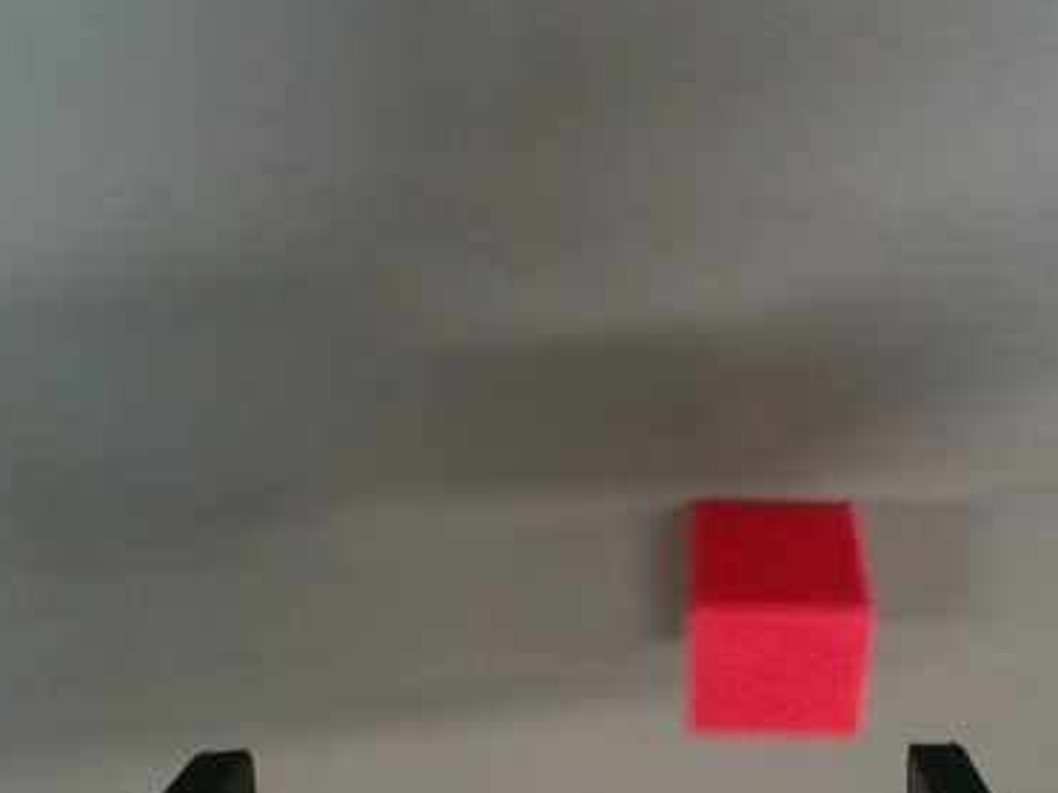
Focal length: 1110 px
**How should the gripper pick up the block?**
Grip it gently by two opposite sides.

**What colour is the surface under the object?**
Grey

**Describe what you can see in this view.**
A single red cube sits on a plain grey surface, toward the lower right of the view. Soft shadows fall across the surface, and the dark tips of the gripper's two fingers show at the bottom edge.

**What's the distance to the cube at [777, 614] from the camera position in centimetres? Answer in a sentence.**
It's roughly 21.1 centimeters from the lens.

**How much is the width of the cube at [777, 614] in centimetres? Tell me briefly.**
Approximately 3.5 centimeters.

